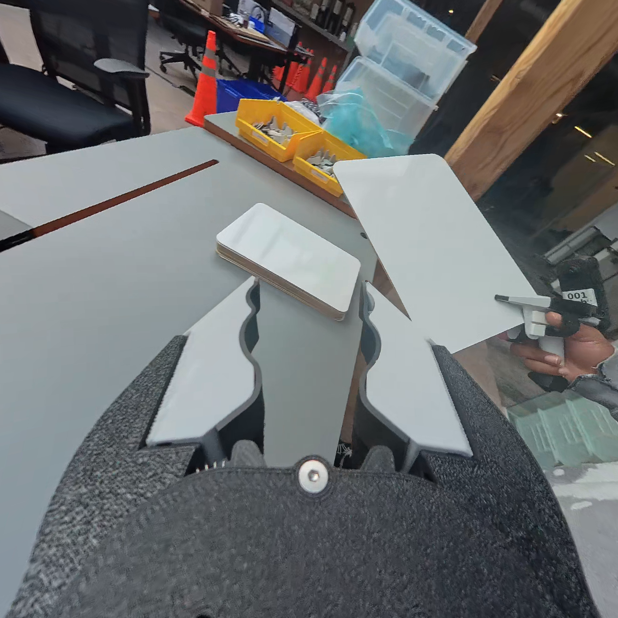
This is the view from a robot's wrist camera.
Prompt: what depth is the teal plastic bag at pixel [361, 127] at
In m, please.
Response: Estimated at 0.999 m.

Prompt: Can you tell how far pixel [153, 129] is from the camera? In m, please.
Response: Depth: 2.216 m.

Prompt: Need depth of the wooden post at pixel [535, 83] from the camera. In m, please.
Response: Roughly 0.791 m.

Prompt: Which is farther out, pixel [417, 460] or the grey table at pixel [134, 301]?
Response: My answer is the grey table at pixel [134, 301].

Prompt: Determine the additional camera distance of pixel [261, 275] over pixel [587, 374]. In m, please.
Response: By about 0.207 m.

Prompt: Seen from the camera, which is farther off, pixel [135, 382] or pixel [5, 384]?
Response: The more distant is pixel [5, 384].

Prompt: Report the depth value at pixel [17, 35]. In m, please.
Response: The camera is 2.119 m from pixel [17, 35].

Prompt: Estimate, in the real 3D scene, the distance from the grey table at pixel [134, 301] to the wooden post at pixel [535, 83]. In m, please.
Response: Around 1.240 m, point to point.

